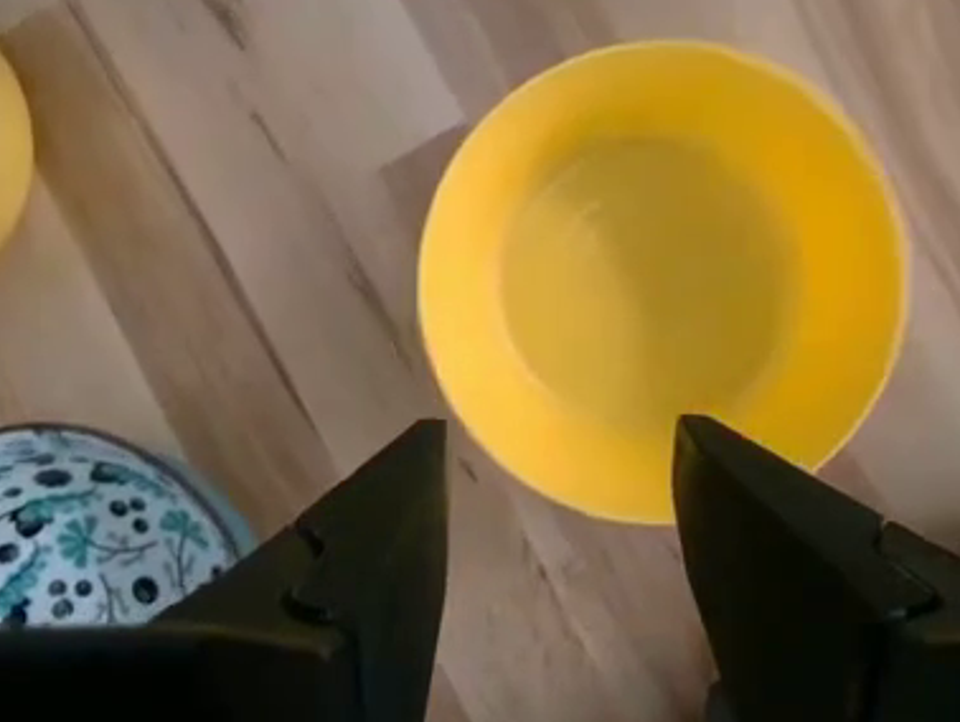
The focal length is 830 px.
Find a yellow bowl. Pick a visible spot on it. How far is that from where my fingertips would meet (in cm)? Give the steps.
Where the fingertips would meet: pixel (570, 450), depth ~ 10.9 cm
Yellow bowl: pixel (666, 242), depth ~ 24.5 cm
Forward = object depth - fingertip depth = 24.5 - 10.9 = 13.6 cm
Right of the fingertips ~ 4.2 cm
Down from the fingertips ~ -3.8 cm
Total distance = sqrt(forward**2 + right**2 + down**2) = sqrt(13.6**2 + 4.2**2 + (-3.8)**2) = 14.7 cm
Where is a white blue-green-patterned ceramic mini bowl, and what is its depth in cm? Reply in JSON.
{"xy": [46, 527], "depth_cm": 25.9}
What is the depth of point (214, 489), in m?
0.27
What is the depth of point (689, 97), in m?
0.22
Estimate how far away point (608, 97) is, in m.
0.22
